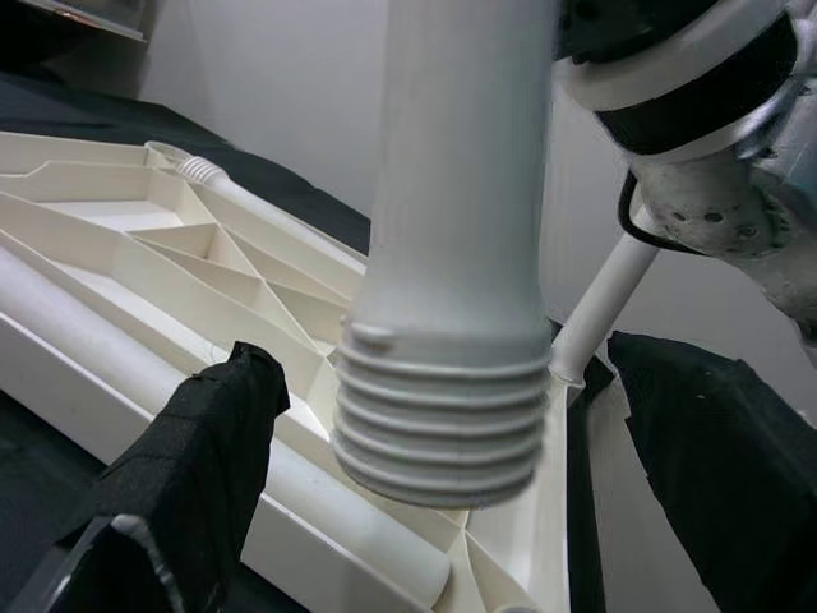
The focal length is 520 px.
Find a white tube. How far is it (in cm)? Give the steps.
Location: (628, 262)
Edge pixels: (581, 298), (615, 317)
Apparent span = √((615 − 581)² + (317 − 298)²) = 39 px
Real span ≈ 4.1 cm
Distance from the camera = focal length × real span ÷ apparent span = 520 × 4.1 ÷ 39 = 54.7 cm
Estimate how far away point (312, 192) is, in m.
0.82
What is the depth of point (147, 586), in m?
0.06
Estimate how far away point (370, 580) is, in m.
0.20
